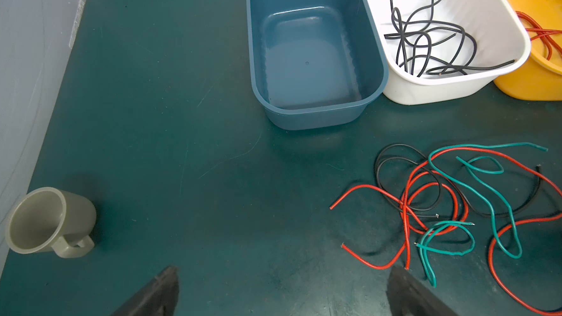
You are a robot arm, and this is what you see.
If the camera pans right, will the grey-beige mug located at (51, 219) drift toward the middle of the frame?
no
To set a sponge in the opposite half of the image from the grey-beige mug located at (51, 219), should the robot put it in the left or right half?
right
